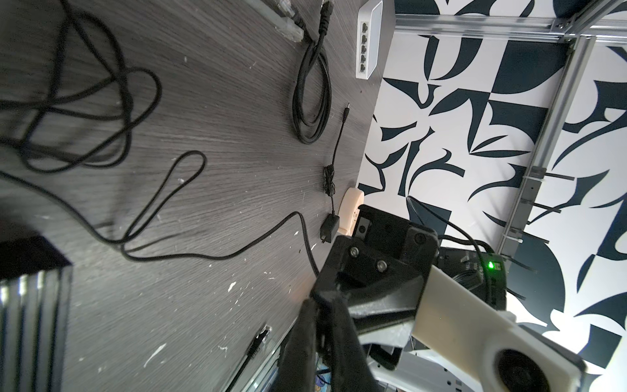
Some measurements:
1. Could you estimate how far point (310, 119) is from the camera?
297 mm
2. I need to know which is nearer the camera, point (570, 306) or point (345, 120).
point (345, 120)
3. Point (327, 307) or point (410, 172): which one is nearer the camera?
point (327, 307)
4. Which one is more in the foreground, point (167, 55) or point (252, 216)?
point (167, 55)
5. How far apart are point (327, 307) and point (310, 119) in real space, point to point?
243 mm
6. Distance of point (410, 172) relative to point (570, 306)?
536 mm
